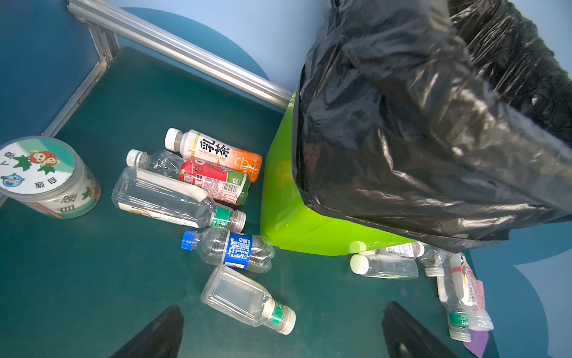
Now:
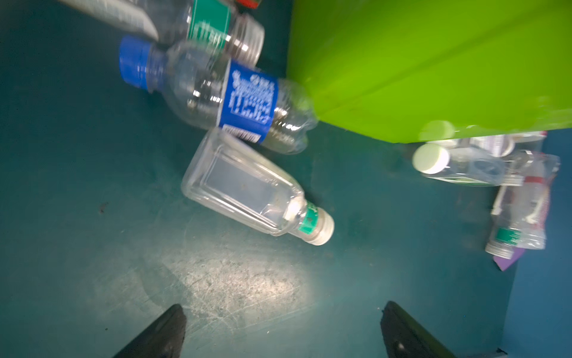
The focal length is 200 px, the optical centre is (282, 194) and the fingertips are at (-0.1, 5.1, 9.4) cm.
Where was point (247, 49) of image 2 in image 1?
[238, 224]
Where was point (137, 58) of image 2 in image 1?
[189, 238]
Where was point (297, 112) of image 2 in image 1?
[263, 251]
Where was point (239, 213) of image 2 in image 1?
[234, 311]
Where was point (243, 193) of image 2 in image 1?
[236, 299]
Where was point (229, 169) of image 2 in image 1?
[228, 285]
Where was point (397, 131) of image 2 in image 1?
[331, 249]
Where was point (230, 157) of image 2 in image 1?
[228, 278]
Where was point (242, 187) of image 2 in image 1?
[234, 295]
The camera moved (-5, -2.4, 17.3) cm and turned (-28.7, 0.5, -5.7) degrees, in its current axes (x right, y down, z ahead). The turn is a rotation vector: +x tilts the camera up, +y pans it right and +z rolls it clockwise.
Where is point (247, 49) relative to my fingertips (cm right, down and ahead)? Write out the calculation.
Match in image 1: (238, 224)
Lens distortion: small, but non-square pixels can throw off triangulation
Depth by eye ≈ 17.3 cm
Right of the camera ≈ -3.0 cm
Down from the camera ≈ -11.7 cm
From the fingertips = (right, down, depth) − fingertips = (-3.0, -11.7, 17.3) − (-0.1, 5.1, 9.4) = (-2.9, -16.8, 7.9) cm
Between the fingers? no
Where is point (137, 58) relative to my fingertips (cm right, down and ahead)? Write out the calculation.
Match in image 1: (189, 238)
Lens distortion: small, but non-square pixels can throw off triangulation
Depth by eye ≈ 13.7 cm
Right of the camera ≈ -9.9 cm
Down from the camera ≈ -8.7 cm
From the fingertips = (right, down, depth) − fingertips = (-9.9, -8.7, 13.7) − (-0.1, 5.1, 9.4) = (-9.8, -13.8, 4.3) cm
Between the fingers? no
